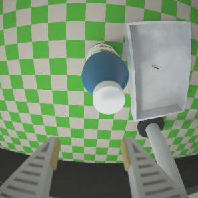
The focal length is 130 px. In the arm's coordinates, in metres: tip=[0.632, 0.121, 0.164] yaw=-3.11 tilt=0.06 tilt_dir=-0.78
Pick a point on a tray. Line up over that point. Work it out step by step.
Tray: at (164, 56)
Spot straight below the gripper: (93, 91)
Error right in the picture: about 0.176 m
Error up in the picture: about 0.017 m
Picture right, in the arm's axes = (cos(yaw), sin(yaw)) = (cos(-3.11), sin(-3.11)) = (-1.000, -0.032)
Picture up, in the arm's axes = (-sin(yaw), cos(yaw)) = (0.032, -1.000)
Move = error right * picture right + error up * picture up = 0.176 * (-1.000, -0.032) + 0.017 * (0.032, -1.000) = (-0.175, -0.023) m
Target = tip + move = (0.632, 0.121) + (-0.175, -0.023) = (0.457, 0.098) m
Length of the move = sqrt((-0.175)^2 + (-0.023)^2) = 0.177 m
Lined up before the move (within 0.02 m)? 0.177 >= 0.02, so no
